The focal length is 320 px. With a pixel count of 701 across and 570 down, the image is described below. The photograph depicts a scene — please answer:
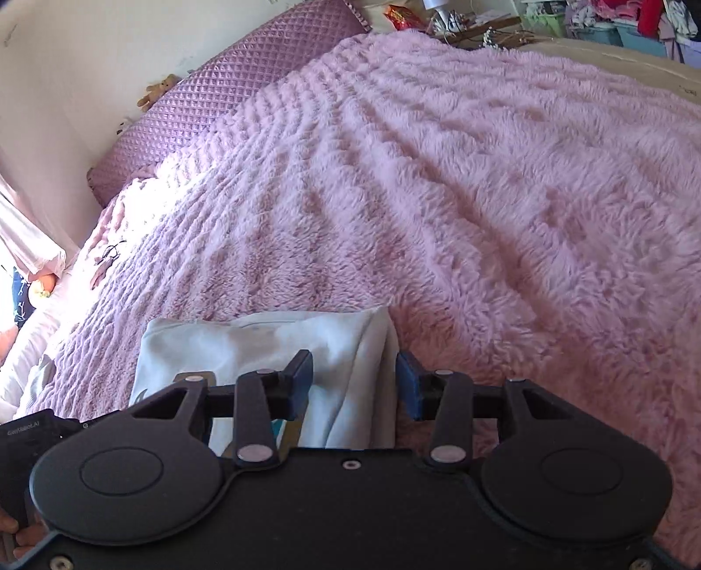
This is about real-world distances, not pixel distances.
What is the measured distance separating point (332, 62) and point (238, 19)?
3.053 ft

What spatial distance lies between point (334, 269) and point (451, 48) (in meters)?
0.930

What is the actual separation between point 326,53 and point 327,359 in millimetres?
1649

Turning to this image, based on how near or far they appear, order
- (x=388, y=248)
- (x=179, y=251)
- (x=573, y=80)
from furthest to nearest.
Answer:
1. (x=179, y=251)
2. (x=573, y=80)
3. (x=388, y=248)

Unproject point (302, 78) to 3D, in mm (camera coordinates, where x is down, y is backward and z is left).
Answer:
(-925, -1269, 228)

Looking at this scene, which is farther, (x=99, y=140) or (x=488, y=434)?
(x=99, y=140)

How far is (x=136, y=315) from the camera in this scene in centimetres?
44.9

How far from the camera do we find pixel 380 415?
129mm

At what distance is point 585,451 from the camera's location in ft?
0.154

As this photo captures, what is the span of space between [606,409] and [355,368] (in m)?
0.108

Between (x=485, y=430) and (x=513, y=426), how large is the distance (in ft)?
0.173

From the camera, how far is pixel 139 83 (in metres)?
1.512

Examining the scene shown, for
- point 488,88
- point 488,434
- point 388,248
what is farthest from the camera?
point 488,88

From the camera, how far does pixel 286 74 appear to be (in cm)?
145.8

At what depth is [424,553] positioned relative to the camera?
3.4cm

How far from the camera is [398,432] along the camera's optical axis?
0.130m

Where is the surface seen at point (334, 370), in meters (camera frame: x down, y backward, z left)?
(0.039, -0.140, 0.008)

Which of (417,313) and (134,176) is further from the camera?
(134,176)

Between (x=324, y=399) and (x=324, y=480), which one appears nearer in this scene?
(x=324, y=480)

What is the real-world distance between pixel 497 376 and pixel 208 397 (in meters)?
0.116

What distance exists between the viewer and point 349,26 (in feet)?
4.428

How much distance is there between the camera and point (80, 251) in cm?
130.7

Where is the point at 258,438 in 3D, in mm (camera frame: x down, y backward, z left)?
(33, -62, 20)
